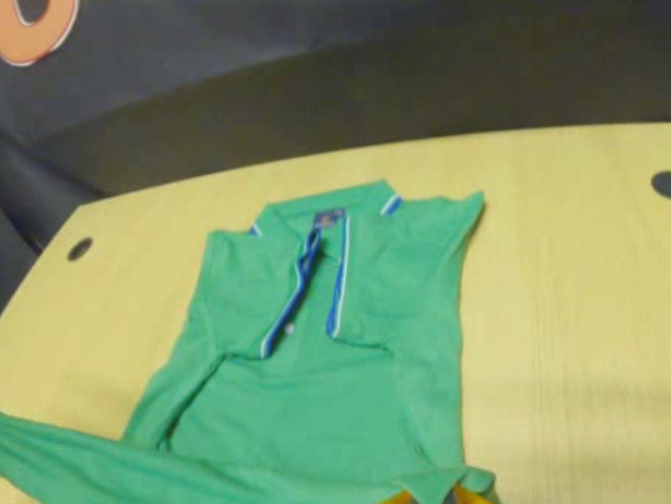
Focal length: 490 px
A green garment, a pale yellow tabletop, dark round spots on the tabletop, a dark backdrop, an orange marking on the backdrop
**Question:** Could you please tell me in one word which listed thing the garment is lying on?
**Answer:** Tabletop

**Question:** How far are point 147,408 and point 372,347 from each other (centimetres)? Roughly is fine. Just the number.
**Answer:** 20

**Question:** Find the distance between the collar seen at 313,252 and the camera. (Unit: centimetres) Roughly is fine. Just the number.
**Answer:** 45

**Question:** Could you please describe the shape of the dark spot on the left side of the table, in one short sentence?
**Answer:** It looks round, appearing as an oval from this angle.

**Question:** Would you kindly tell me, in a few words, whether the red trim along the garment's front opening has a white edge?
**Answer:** The trim is blue, with white edging.

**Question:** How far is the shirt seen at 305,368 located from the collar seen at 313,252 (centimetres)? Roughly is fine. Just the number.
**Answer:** 13

